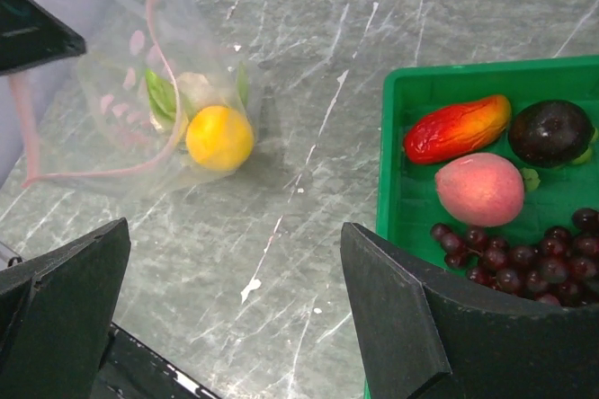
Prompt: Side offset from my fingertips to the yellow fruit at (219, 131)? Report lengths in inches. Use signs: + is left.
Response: +1.1

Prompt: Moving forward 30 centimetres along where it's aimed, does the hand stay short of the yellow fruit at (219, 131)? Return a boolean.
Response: False

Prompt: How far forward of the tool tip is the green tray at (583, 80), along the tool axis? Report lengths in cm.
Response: 23.8

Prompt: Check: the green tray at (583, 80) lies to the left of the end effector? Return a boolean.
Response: False

